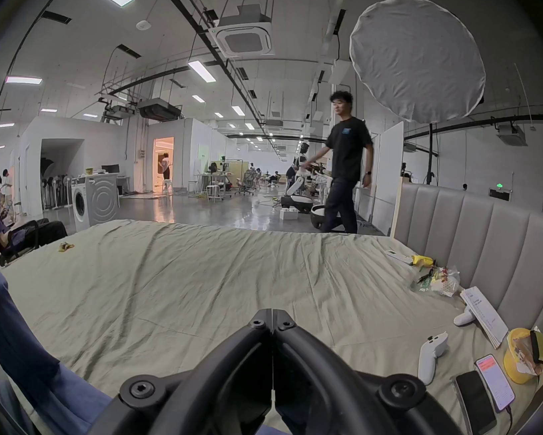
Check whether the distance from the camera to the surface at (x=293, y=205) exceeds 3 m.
Yes.
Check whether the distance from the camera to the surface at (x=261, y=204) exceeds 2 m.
Yes.
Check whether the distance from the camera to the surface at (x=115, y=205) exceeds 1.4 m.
Yes.
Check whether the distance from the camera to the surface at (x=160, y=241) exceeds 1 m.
No.
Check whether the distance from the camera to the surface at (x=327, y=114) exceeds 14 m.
No.
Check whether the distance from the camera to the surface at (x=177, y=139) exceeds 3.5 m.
Yes.
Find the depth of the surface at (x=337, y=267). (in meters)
The camera depth at the surface at (x=337, y=267) is 0.65 m.
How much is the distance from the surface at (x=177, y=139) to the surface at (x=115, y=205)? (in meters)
In the real scene, the surface at (x=177, y=139) and the surface at (x=115, y=205) are separated by 5.24 m, point to point.
